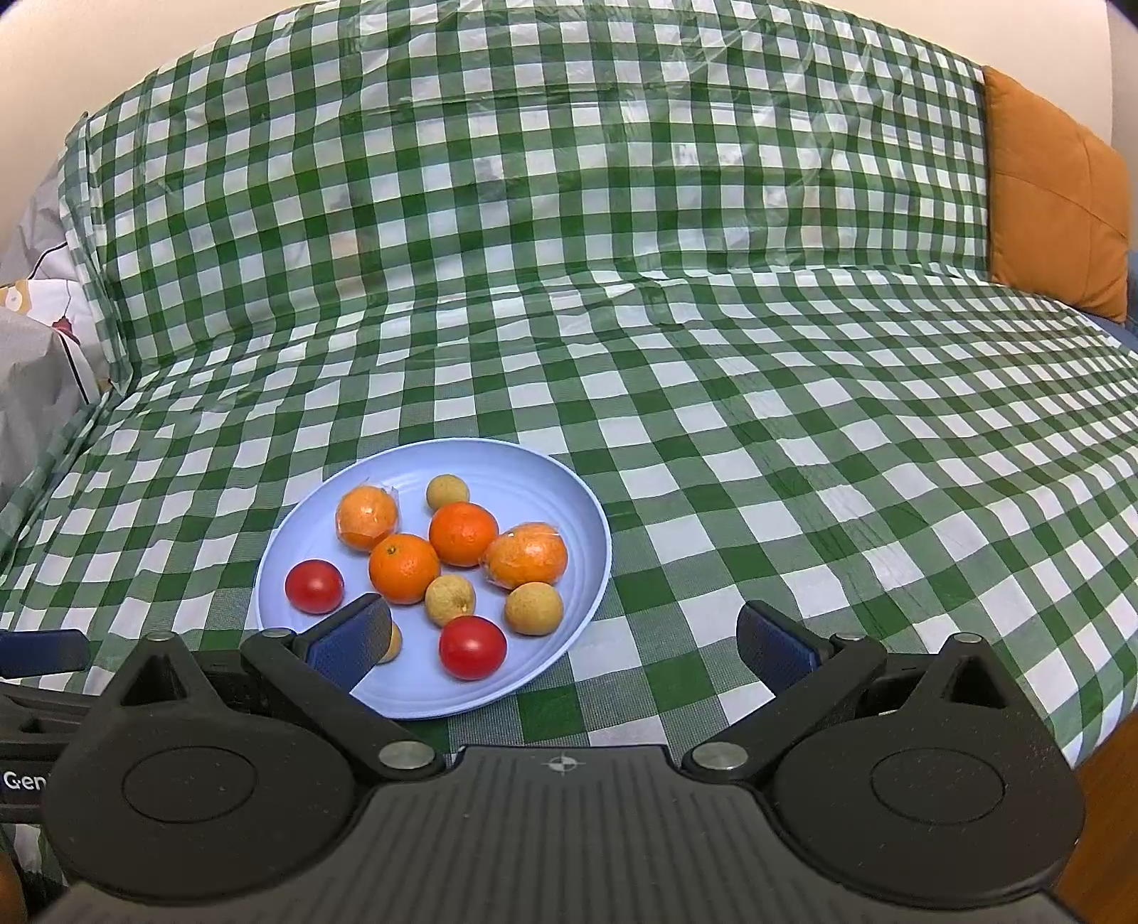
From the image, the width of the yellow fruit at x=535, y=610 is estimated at 2.9 cm.
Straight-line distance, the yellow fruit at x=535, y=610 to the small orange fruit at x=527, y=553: 3.3 cm.
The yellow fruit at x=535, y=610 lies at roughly 25.0 cm from the camera.
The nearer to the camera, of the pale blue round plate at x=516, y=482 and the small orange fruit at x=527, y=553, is the small orange fruit.
